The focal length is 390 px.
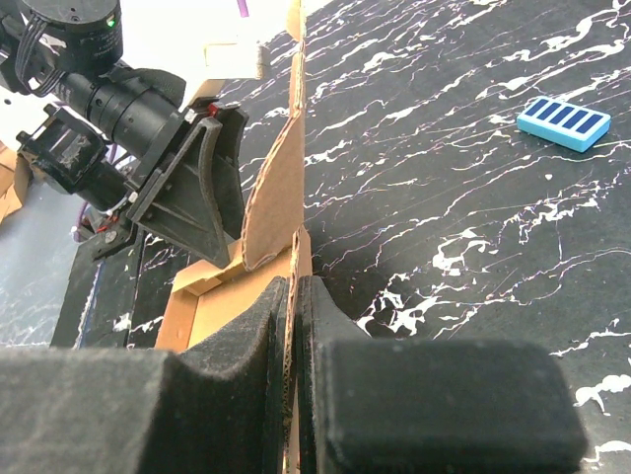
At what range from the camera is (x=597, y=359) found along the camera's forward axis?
8.38 inches

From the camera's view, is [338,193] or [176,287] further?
[338,193]

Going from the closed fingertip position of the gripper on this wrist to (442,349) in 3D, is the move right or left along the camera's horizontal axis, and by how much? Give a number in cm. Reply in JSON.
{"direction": "right", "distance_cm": 1.9}

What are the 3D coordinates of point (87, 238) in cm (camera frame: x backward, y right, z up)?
(-56.6, -33.7, 0.3)

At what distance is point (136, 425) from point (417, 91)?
17.42 inches

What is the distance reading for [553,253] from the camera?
0.842 feet

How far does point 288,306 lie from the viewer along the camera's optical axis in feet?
0.375

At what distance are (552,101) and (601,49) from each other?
84mm

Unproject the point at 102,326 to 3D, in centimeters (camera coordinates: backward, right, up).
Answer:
(-43.2, -24.1, -9.6)

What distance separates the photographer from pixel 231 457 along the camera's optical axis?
0.062 metres

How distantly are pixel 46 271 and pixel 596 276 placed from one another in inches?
26.03

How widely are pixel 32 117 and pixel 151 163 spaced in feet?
0.881

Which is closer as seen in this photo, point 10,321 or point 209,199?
point 209,199

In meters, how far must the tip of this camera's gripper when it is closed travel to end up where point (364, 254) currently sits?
0.183

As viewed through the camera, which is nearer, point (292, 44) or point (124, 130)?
point (124, 130)

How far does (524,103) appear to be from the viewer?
1.124 feet

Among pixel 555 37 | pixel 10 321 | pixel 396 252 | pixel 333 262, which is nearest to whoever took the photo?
pixel 396 252

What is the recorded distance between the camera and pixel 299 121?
0.441 ft

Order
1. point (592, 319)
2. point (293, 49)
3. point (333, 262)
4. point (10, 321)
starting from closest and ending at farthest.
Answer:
1. point (592, 319)
2. point (333, 262)
3. point (10, 321)
4. point (293, 49)

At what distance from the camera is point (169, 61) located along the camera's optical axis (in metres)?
0.724

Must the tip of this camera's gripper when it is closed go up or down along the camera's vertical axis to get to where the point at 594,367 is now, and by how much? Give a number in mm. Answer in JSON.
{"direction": "down", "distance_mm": 53}

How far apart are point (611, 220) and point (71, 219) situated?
707 mm

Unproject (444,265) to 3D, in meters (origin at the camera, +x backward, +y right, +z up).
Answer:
(-0.287, 0.095, -0.018)

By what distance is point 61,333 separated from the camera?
456 mm

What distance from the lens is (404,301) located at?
28.5 cm

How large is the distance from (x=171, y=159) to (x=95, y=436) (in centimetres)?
29.3

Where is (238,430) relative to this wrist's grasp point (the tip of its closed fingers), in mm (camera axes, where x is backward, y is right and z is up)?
(90, -4, -13)
